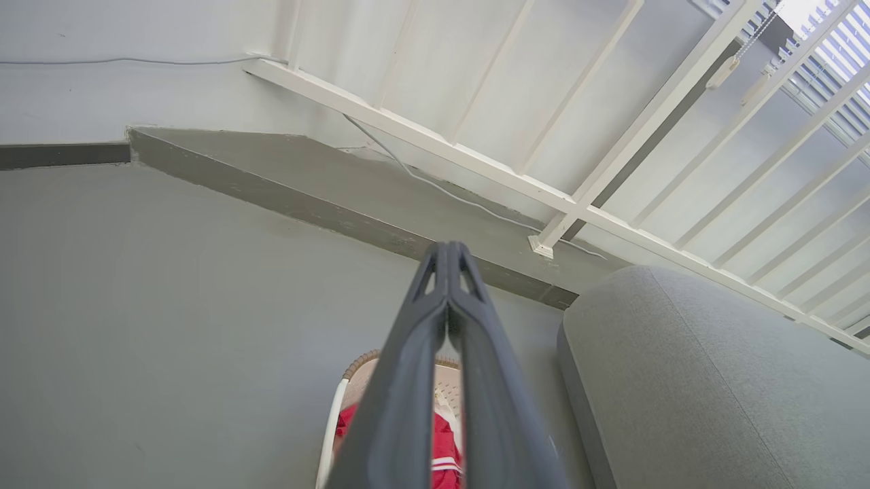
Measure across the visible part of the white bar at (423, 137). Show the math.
Physical span ≈ 83.4 cm
Opposite edges: (251, 61), (575, 205)
Span in the image = √((575 − 251)² + (205 − 61)²) = 355 px
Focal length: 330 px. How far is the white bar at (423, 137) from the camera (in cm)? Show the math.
Depth = focal length × physical span ÷ span in the image = 330 × 83.4 ÷ 355 = 77.5 cm
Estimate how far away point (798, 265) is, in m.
1.076
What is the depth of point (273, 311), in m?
0.570
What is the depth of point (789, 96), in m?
0.792
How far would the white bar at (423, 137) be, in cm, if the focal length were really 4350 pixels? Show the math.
Depth = focal length × physical span ÷ span in the image = 4350 × 83.4 ÷ 355 = 1021.9 cm
